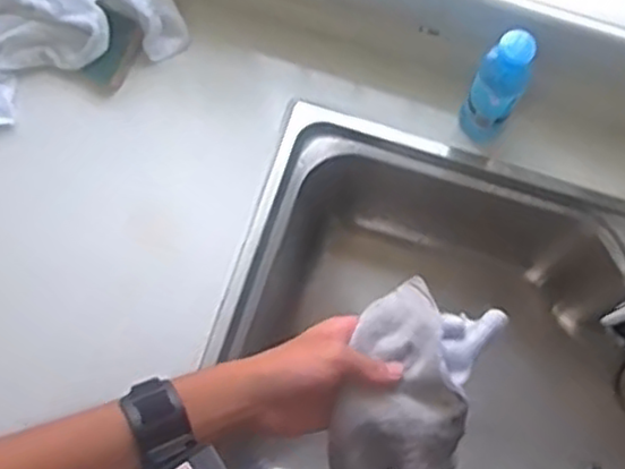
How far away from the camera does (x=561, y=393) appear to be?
3.383 ft

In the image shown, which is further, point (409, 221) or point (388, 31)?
point (409, 221)

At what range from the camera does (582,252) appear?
39.79 inches

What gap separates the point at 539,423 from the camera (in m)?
1.040

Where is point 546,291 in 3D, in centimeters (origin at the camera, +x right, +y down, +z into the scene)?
(31.0, 7.6, 103.7)

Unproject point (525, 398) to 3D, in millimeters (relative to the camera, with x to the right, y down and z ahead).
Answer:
(288, 221, 1051)

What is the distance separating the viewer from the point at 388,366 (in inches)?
22.27

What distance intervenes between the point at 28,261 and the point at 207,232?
0.205 metres

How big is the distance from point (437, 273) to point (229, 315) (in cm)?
35.6

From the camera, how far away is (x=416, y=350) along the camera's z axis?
57.4 centimetres

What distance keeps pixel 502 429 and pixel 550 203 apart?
1.278 ft

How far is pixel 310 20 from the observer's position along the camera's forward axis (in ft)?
2.974

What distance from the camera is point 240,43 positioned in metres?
0.908

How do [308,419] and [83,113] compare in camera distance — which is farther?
[83,113]

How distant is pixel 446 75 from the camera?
0.911 m

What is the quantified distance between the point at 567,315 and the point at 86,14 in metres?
0.690

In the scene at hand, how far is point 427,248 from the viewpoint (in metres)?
1.033

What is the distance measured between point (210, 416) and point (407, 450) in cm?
14.9

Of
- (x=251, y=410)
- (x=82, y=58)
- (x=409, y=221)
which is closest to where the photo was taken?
(x=251, y=410)

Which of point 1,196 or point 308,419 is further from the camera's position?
point 1,196

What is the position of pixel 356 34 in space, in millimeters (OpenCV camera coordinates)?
(50, -231, 913)

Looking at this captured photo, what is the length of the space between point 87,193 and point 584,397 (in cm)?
67.3

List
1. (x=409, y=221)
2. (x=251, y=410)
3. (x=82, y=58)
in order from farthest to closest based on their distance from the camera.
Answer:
1. (x=409, y=221)
2. (x=82, y=58)
3. (x=251, y=410)
